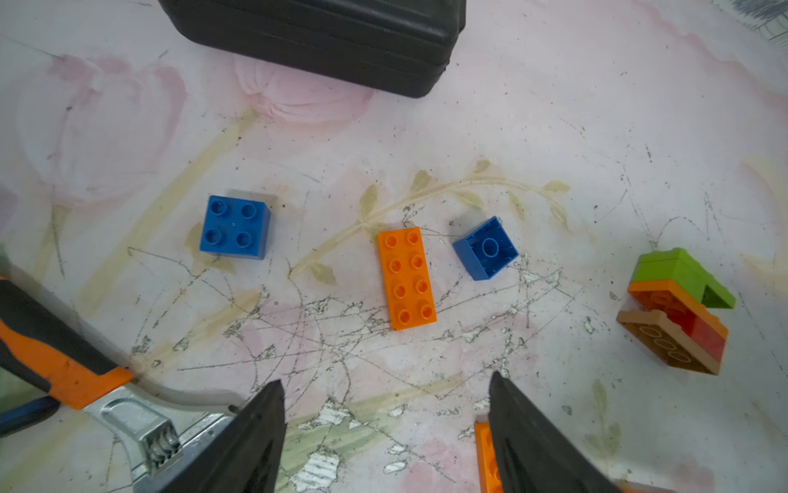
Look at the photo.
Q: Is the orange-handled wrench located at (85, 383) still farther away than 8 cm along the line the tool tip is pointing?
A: no
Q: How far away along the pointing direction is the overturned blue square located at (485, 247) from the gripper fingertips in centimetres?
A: 11.8 cm
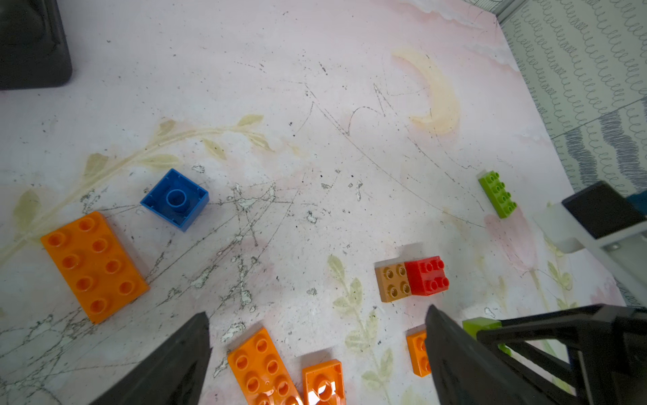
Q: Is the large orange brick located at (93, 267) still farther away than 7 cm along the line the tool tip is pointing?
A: no
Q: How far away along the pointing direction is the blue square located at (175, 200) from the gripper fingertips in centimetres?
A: 9.5 cm
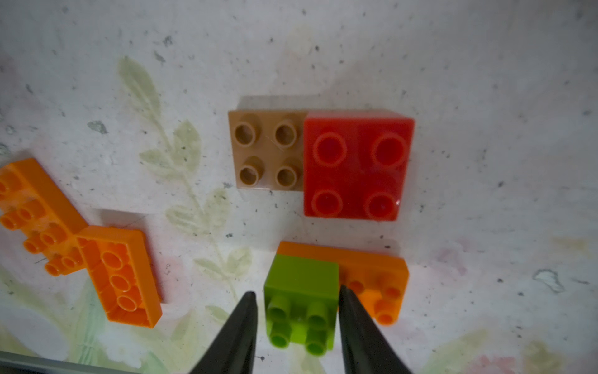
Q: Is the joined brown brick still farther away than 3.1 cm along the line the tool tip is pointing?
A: no
